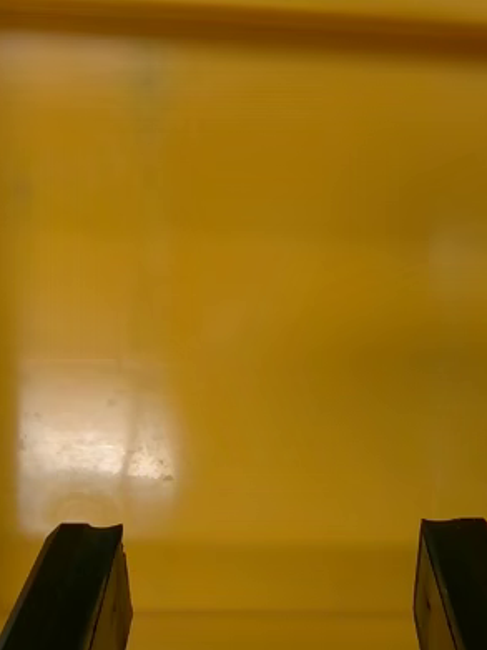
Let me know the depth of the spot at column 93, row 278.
That's 256 mm.
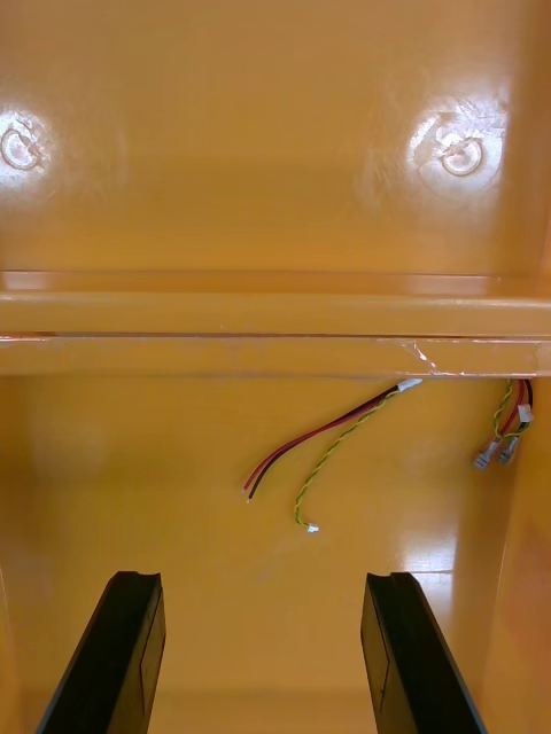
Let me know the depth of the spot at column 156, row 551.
That's 264 mm.
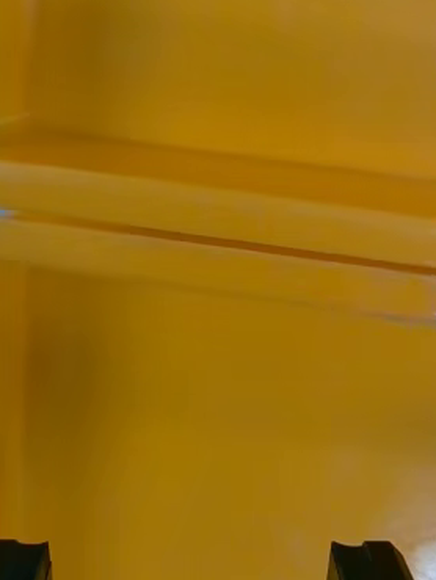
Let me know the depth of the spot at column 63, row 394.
That's 277 mm.
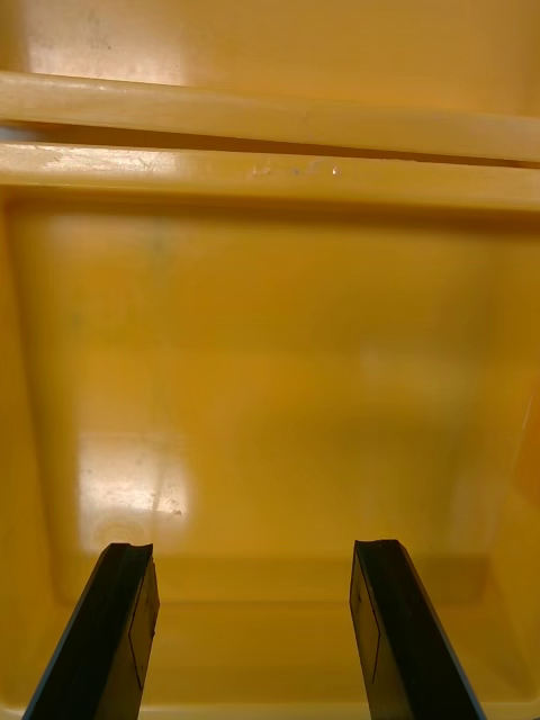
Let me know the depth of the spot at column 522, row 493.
That's 281 mm.
